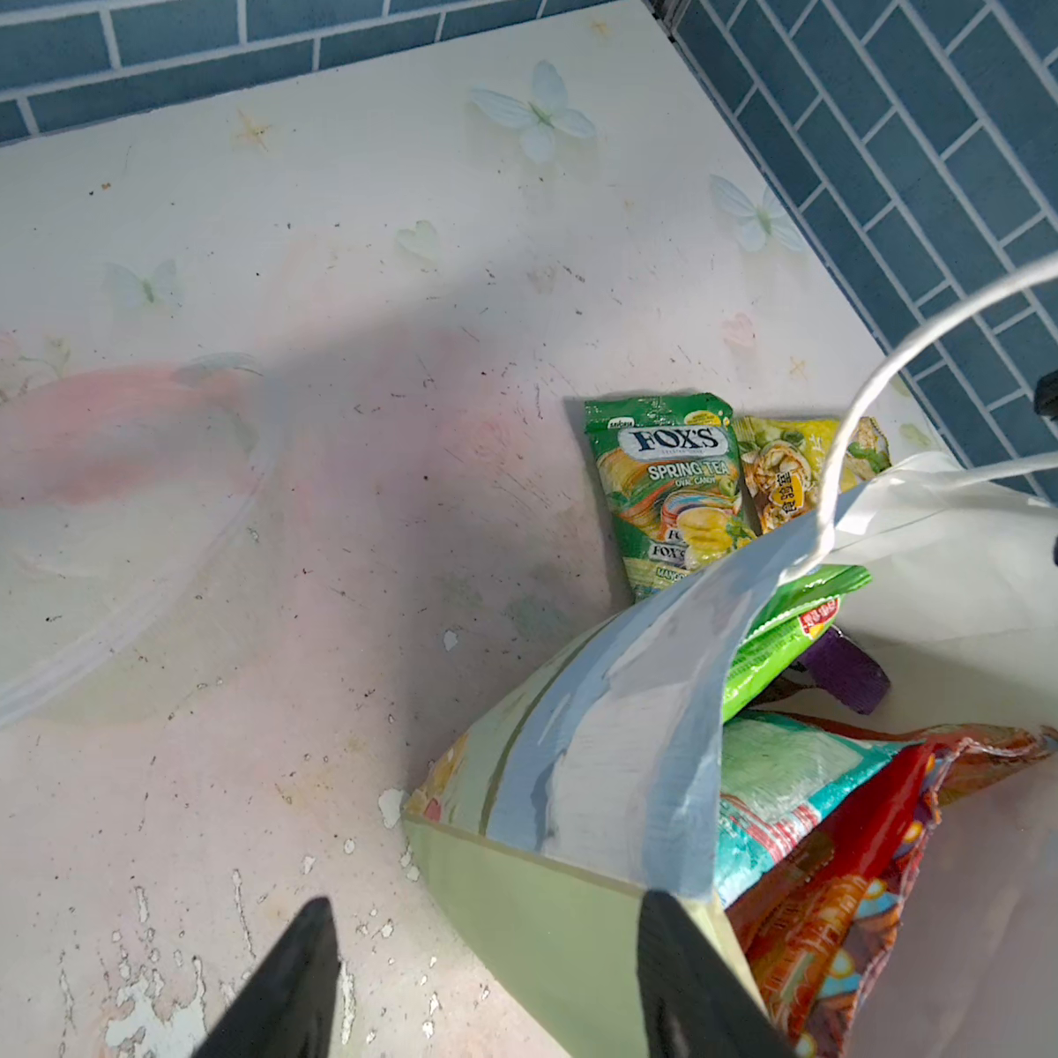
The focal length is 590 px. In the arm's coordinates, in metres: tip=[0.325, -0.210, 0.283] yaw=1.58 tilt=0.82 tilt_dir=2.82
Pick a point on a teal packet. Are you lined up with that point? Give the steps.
Teal packet: at (769, 788)
Spot straight below the gripper: (335, 800)
Offset right in the image: about 0.131 m
Offset up in the image: about 0.011 m
Image right, in the arm's axes = (cos(yaw), sin(yaw)) = (cos(1.58), sin(1.58)) = (-0.009, 1.000)
Image up, in the arm's axes = (-sin(yaw), cos(yaw)) = (-1.000, -0.009)
Move = offset right * image right + offset up * image up = 0.131 * (-0.009, 1.000) + 0.011 * (-1.000, -0.009) = (-0.012, 0.131) m
Target = tip + move = (0.325, -0.210) + (-0.012, 0.131) = (0.313, -0.079) m
Distance to move = sqrt((-0.012)^2 + 0.131^2) = 0.132 m
Lined up (within 0.02 m)? 0.132 >= 0.02, so no
